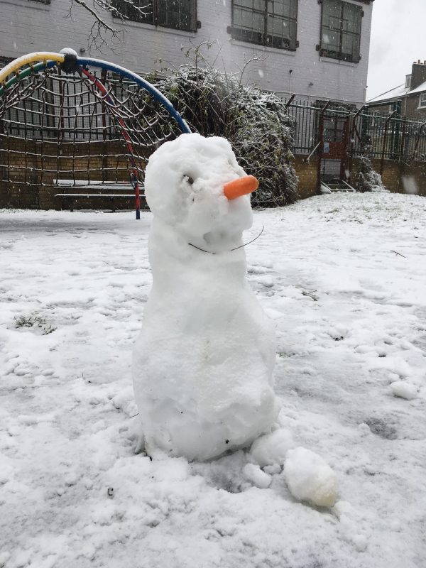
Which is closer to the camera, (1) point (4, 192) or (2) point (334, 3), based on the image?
(1) point (4, 192)

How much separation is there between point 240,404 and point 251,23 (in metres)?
15.4

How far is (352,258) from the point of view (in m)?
4.59

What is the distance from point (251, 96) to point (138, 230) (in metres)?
5.01

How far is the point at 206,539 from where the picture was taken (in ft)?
3.57

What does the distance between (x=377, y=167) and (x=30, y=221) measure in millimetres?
11003

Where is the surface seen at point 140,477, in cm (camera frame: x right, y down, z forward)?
(-23, 61, 130)

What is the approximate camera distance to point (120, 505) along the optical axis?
1.20 m

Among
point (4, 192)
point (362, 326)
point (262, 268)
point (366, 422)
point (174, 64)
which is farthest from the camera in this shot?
point (174, 64)

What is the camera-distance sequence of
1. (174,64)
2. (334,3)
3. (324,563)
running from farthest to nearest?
(334,3) > (174,64) > (324,563)

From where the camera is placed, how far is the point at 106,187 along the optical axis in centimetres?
716

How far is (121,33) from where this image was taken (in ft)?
39.2

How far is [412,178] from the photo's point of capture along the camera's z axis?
14445 millimetres

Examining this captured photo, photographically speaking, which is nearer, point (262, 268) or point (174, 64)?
point (262, 268)

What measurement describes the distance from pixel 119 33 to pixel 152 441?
1328 cm

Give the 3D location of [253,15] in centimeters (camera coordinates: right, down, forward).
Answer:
(133, -889, 1373)

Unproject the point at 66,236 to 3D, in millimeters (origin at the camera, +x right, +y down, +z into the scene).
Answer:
(-2103, -687, 5949)

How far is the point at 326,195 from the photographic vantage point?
37.8ft

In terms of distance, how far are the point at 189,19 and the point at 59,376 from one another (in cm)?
1377

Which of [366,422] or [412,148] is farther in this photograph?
[412,148]

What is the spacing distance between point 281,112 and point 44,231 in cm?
664

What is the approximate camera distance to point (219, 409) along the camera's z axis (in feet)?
4.21

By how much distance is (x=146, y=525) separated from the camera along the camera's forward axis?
44.8 inches
